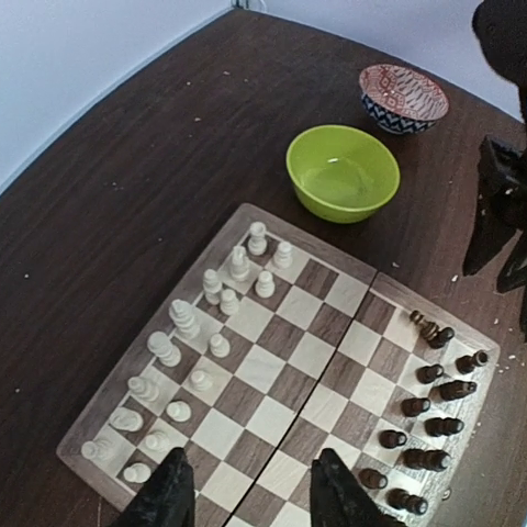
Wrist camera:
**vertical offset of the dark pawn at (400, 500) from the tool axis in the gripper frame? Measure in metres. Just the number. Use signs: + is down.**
0.158

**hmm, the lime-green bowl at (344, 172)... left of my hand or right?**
right

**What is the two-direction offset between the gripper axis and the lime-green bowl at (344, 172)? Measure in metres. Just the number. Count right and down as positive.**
(0.098, -0.029)

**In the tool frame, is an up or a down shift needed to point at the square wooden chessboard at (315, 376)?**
down

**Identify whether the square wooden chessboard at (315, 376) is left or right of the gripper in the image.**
right

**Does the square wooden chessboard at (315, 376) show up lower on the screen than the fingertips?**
No

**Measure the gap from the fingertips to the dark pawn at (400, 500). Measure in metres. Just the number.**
0.206

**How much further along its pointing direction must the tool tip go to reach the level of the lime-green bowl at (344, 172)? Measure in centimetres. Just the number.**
32.9

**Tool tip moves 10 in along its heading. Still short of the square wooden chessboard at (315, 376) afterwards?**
No

